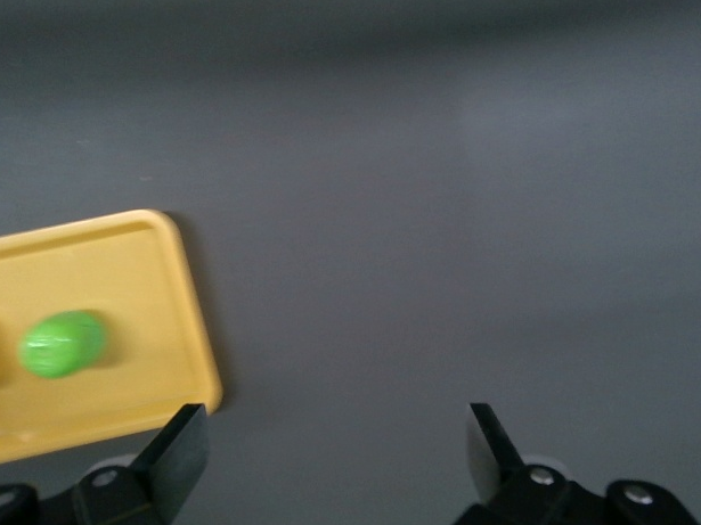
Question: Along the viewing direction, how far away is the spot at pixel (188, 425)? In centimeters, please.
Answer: 13.7 centimeters.

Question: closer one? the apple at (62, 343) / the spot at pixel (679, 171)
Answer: The apple at (62, 343).

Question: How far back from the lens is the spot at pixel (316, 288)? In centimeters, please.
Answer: 55.6 centimeters.

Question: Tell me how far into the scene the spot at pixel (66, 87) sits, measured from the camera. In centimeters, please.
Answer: 50.8 centimeters.

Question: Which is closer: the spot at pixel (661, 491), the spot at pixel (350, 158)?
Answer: The spot at pixel (661, 491).

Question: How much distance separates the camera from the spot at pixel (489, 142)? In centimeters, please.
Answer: 54.6 centimeters.

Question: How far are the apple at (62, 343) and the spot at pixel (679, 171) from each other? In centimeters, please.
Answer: 78.4 centimeters.

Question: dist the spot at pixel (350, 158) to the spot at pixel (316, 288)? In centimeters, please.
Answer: 16.6 centimeters.

